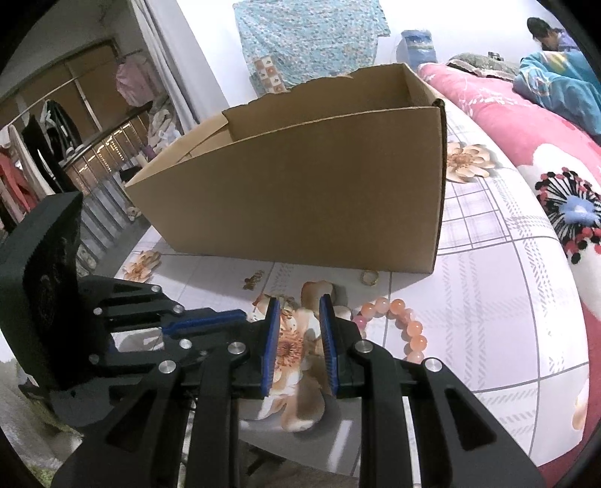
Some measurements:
Compute the depth of the spot at (143,274) in camera coordinates. Give it in inches.
Answer:
Roughly 10.9 inches.
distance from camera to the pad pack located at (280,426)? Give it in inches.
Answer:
The camera can't see the pad pack from here.
In the actual world, the spot at (188,229) is how far from the spot at (299,69)? Give it in inches.
Answer:
It's about 85.2 inches.
The open cardboard box located at (300,187) and the spot at (161,269): which one is nearer to the camera?
Answer:
The open cardboard box located at (300,187).
